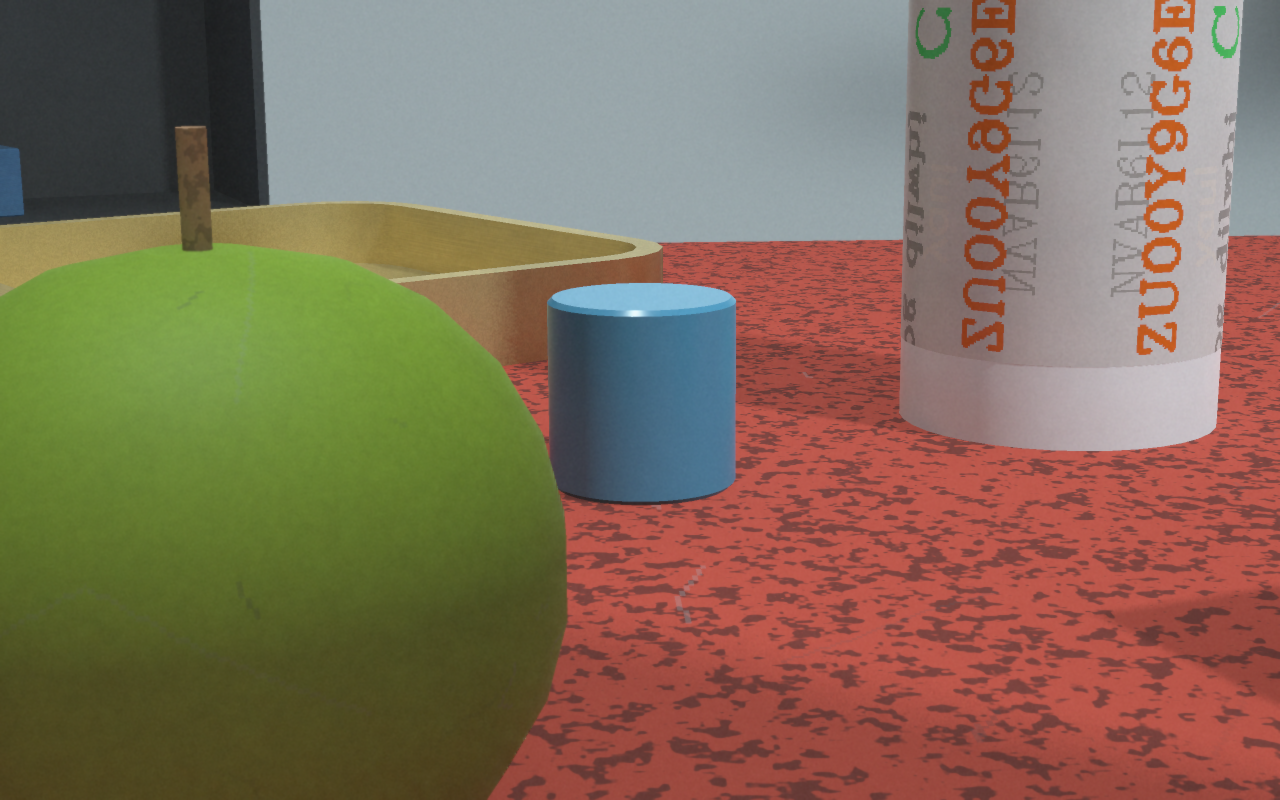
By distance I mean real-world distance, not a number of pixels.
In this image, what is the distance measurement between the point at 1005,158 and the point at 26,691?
0.723 ft

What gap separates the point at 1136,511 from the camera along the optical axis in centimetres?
28.0

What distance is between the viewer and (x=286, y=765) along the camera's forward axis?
132 mm

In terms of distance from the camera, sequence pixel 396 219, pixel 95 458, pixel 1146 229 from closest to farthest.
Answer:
pixel 95 458, pixel 1146 229, pixel 396 219

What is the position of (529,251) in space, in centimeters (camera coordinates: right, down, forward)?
(-2.9, -3.9, 47.7)

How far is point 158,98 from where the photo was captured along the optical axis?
145.9cm

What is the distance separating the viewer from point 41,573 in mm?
128

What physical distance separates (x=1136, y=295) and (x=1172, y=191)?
19 mm

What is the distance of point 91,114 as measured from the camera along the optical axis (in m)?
1.44

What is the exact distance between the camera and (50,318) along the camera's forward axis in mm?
139

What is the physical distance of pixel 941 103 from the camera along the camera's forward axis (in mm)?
320

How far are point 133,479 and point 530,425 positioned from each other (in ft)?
0.12

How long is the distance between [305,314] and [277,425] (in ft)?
0.04

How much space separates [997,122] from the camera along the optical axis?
1.023ft

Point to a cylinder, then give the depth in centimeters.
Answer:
(642, 392), 28.0 centimeters

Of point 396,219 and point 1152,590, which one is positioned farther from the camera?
point 396,219

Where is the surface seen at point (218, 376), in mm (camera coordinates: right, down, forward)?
(-31, -2, 134)

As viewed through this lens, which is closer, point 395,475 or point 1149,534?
point 395,475
